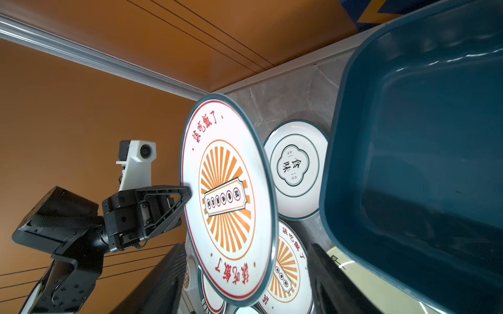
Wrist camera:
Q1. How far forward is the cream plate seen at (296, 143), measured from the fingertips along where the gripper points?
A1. 262 mm

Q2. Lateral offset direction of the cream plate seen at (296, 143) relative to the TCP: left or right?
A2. right

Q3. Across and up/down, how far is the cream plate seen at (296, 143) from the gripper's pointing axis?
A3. 105 mm to the right, 57 mm down

